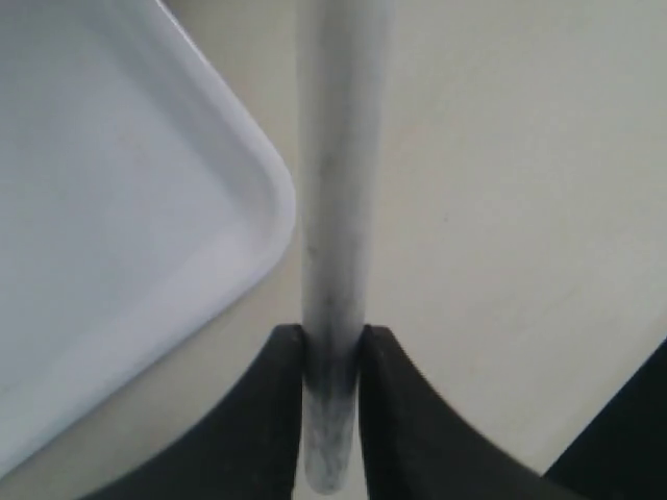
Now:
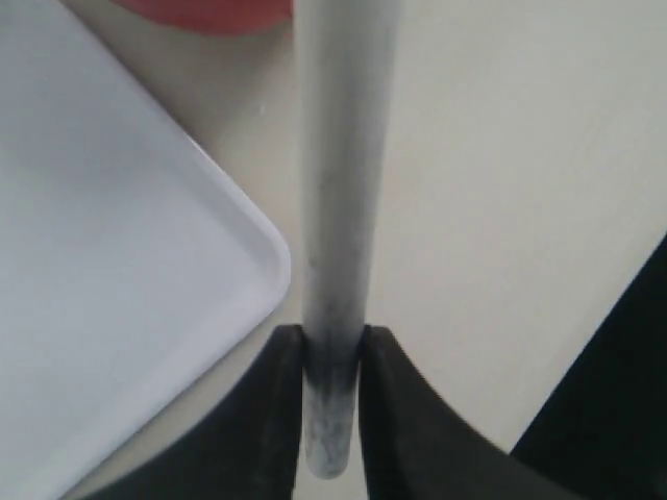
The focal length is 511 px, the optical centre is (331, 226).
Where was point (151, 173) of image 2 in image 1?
[40, 23]
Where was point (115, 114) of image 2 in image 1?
out of view
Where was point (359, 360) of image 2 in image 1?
on the gripper
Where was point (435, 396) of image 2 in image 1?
on the gripper
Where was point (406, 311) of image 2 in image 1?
[457, 292]
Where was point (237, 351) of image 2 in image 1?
[193, 344]
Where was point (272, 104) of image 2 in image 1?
out of view
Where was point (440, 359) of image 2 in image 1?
[492, 360]
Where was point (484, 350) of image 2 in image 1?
[553, 348]
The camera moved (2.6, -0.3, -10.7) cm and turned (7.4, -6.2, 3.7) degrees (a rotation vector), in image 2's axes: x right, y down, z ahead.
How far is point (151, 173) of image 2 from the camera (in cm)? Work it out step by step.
Same point in image 1: (40, 23)
Lens distortion: small
Without the rotation = (40, 23) rotated by (-7.4, 6.2, -3.7) degrees = (109, 120)
Shift in y = 120 - 173 = -53 px
Pixels from centre = 120 - 226 = -106 px
Depth = (focal length * move down - pixels from centre * move ahead) / shift = (511 * (-0.3) - (-106) * (-10.7)) / (-53) = (-153.3 - 1134.2) / (-53) = -1287.5 / (-53) = 24.3 cm
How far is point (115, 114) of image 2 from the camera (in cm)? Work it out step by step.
Same point in image 1: out of view, so can't triangulate
Depth ~ 24.0 cm
